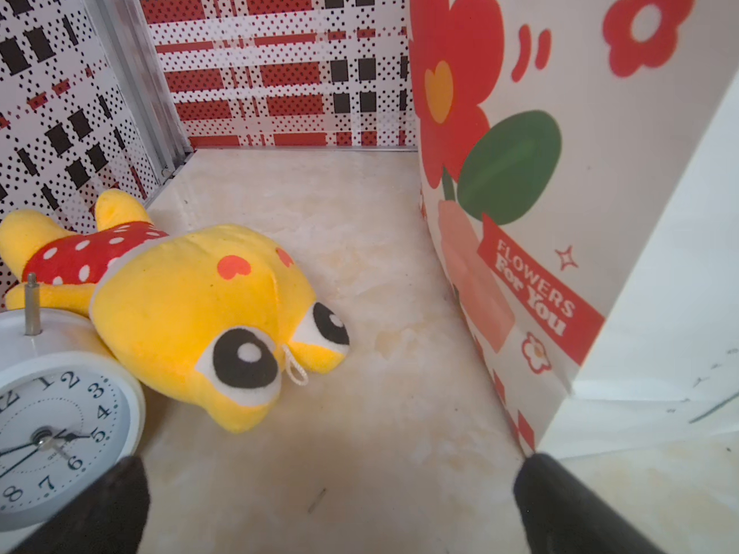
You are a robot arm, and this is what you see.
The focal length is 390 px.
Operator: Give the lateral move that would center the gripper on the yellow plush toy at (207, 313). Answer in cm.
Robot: 5.5 to the left
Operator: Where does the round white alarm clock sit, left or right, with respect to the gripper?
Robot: left
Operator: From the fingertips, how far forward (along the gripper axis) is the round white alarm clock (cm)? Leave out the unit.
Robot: 5.6
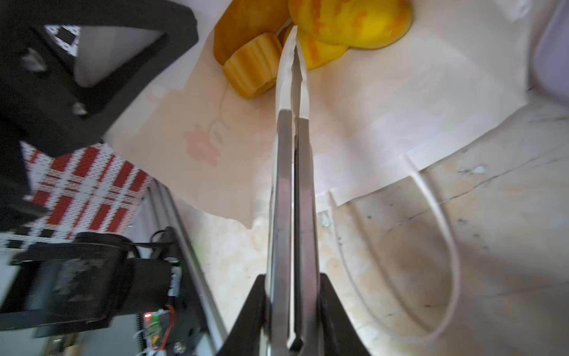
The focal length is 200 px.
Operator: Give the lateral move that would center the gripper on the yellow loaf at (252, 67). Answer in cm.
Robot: 4.3 to the left
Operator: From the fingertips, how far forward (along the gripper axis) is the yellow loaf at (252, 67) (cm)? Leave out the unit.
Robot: 22.5
